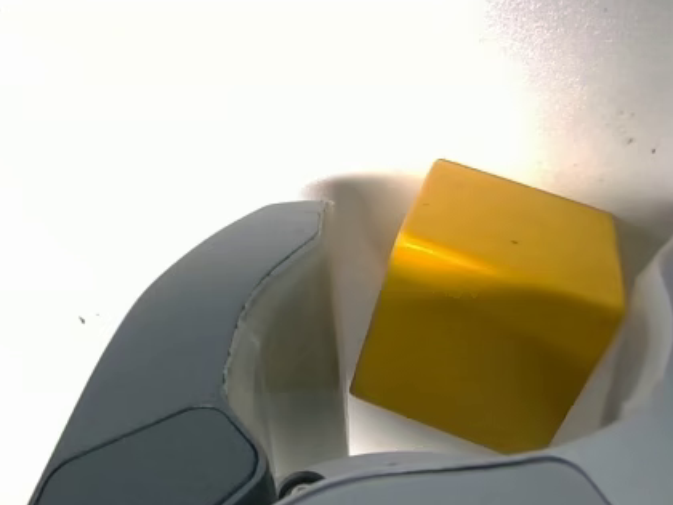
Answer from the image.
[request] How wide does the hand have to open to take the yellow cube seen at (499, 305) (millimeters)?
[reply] 39
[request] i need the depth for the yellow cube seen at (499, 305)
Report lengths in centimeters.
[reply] 10.7
